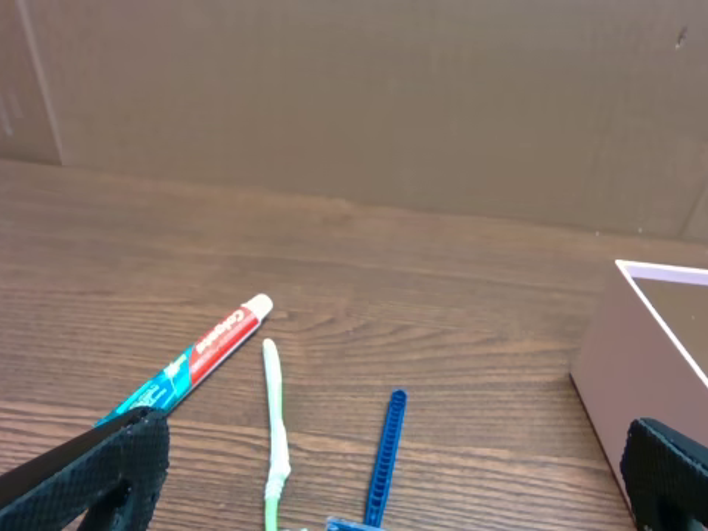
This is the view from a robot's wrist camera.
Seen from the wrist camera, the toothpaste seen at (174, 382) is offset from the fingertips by 13.9 cm to the left.
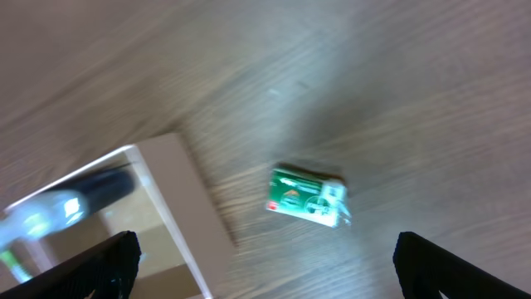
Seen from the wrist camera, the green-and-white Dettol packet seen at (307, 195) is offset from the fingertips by 5.1 cm to the right.
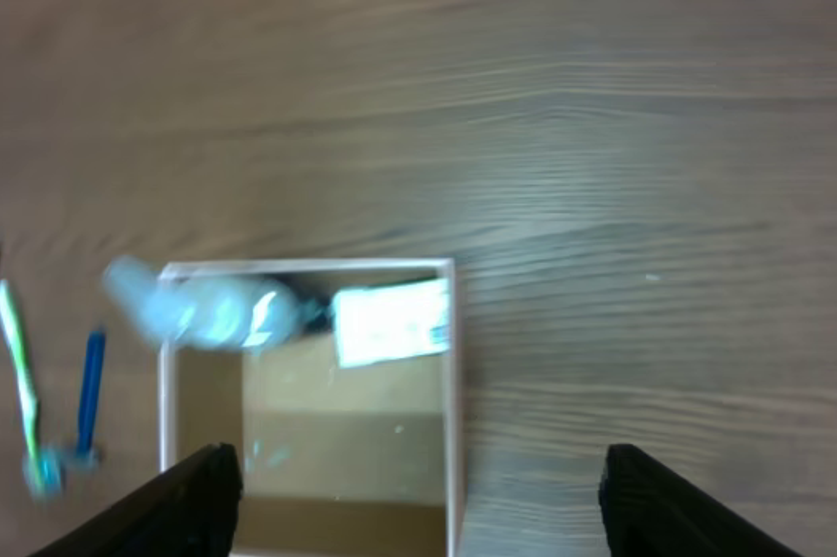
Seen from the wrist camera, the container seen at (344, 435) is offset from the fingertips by 5.6 cm to the left.
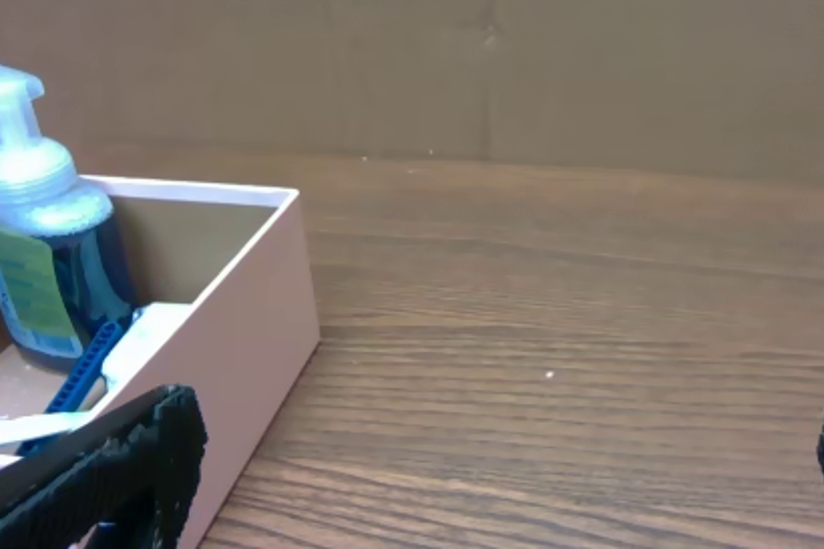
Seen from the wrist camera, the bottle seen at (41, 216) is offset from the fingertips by 23.5 cm to the left.
